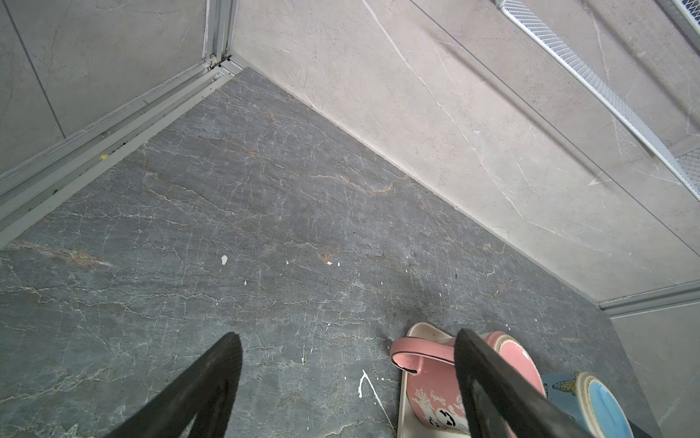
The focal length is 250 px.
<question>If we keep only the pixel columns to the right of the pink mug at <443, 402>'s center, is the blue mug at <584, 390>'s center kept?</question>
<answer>yes</answer>
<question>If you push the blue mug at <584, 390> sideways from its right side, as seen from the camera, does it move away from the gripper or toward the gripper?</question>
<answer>toward the gripper</answer>
